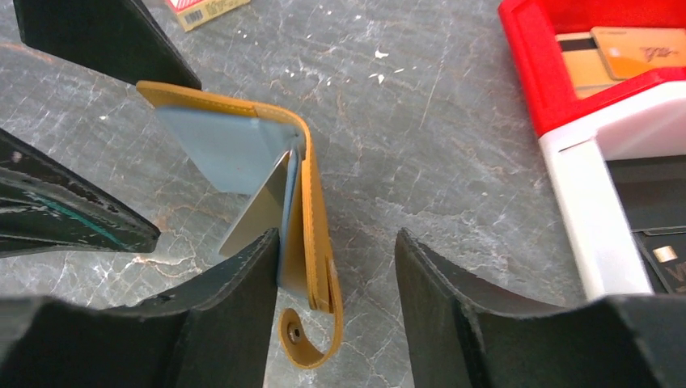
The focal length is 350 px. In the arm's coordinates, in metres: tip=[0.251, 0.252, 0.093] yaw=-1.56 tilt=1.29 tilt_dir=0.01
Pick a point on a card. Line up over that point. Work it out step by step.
Card: pixel (639, 50)
Spot straight below the gripper: (338, 271)
Offset right in the image ≈ 0.244 m
Offset up in the image ≈ 0.175 m
Image right, in the arm's axes = (cos(yaw), sin(yaw)) = (cos(-1.56), sin(-1.56)) = (0.011, -1.000)
Image up, in the arm's axes = (-sin(yaw), cos(yaw)) = (1.000, 0.011)
Move = offset right · image right + offset up · image up = 0.244 · (0.011, -1.000) + 0.175 · (1.000, 0.011) = (0.178, -0.242) m
Target = tip + move = (0.251, 0.252) + (0.178, -0.242) = (0.429, 0.010) m
Length of the move = √(0.178² + (-0.242)²) = 0.300 m
Lined up before moving (within 0.02 m)? 0.300 ≥ 0.02, so no
